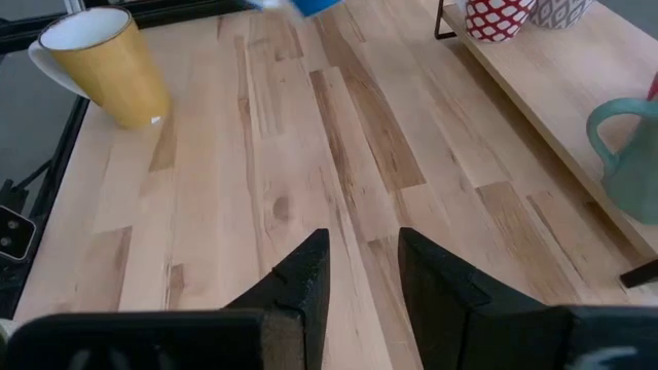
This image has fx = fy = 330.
> Find the left/right offset of the cream mug at 89,50 relative to the tips of the gripper. (in centimeters)
26.3 to the left
> What's the approach distance from the fingertips to the cream mug at 89,50 (centimeters)? Just the number.
27.0
> Compute the up-down displacement of the cream mug at 89,50 from the gripper's pointing axis in the gripper frame. (in centimeters)
6.7 up
